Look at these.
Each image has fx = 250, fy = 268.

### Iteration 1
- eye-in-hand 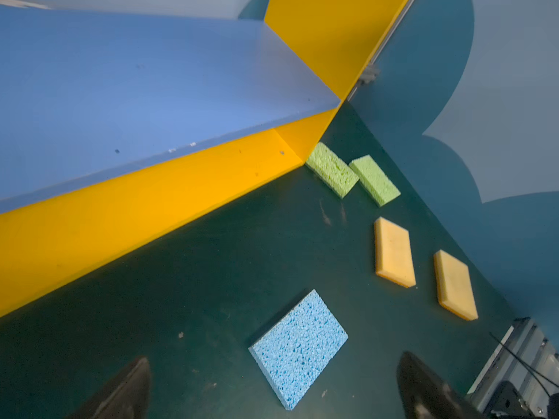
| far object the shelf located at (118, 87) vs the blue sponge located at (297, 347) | The blue sponge. |
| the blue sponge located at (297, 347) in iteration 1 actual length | 11.8 cm. |

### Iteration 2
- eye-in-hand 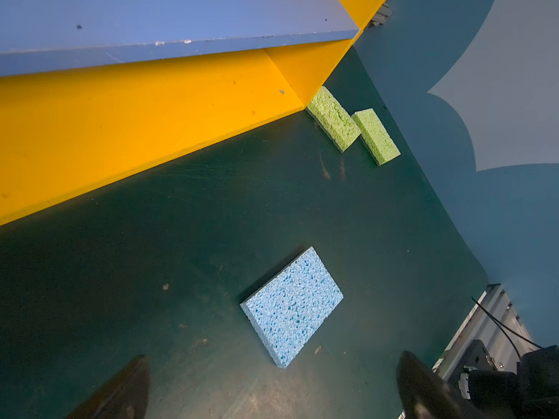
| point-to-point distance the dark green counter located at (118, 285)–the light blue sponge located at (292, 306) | 17.6 cm. |
